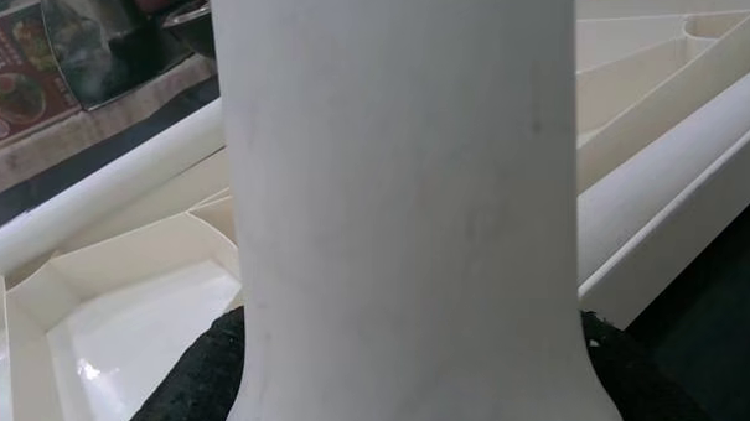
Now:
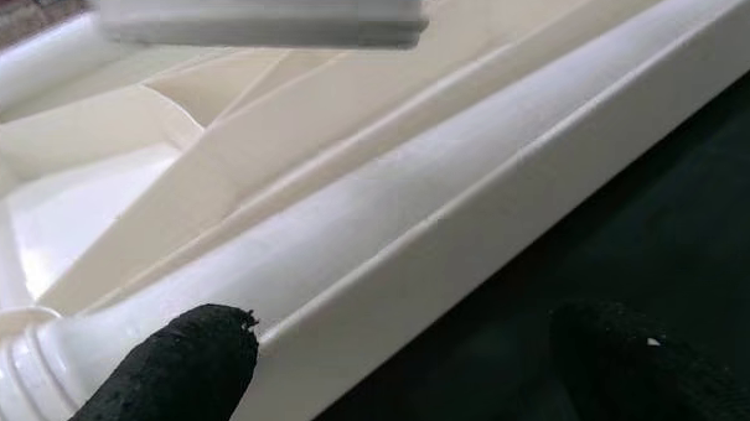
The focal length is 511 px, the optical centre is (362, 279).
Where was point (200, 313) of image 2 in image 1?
on the gripper
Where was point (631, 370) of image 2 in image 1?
on the gripper
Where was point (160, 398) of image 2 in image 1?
on the gripper
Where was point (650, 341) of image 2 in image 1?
on the gripper
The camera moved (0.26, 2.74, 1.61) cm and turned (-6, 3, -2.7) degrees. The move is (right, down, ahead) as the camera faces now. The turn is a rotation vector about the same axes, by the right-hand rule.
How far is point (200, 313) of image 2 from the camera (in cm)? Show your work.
Match in image 1: it moves with the camera, so can't triangulate
Depth ≈ 9.2 cm
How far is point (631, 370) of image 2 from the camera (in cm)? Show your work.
Match in image 1: it moves with the camera, so can't triangulate
Depth ≈ 7.5 cm
